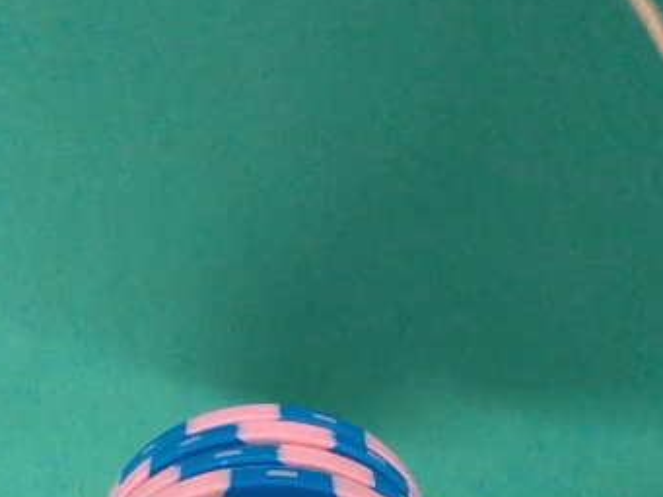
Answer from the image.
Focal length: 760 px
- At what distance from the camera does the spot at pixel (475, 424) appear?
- 4.8 in
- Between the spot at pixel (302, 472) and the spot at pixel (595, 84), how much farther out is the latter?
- 1.7 in
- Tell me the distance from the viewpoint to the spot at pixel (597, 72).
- 4.5 in
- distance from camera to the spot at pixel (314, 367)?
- 4.7 in
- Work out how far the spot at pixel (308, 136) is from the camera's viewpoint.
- 4.6 in
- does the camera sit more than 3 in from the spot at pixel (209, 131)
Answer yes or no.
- yes
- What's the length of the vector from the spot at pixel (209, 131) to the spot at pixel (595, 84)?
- 2.2 in
